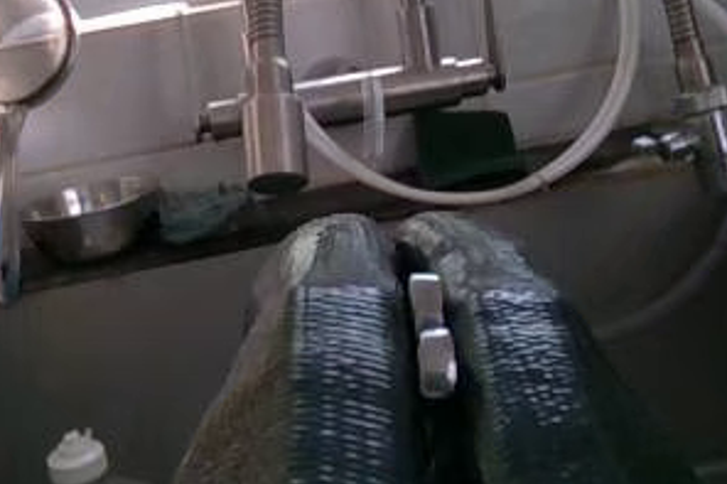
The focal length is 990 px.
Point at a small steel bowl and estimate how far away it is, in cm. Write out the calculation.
Position in the image: (84, 222)
Edge pixels: (28, 234), (156, 208)
Size in pixels = √((156 − 28)² + (234 − 208)²) = 131 px
True size ≈ 7.5 cm
Depth = focal length × true size ÷ size in pixels = 990 × 7.5 ÷ 131 = 56.7 cm
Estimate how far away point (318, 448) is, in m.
0.06
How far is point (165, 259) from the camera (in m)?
0.57
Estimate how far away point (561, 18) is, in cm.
64.5
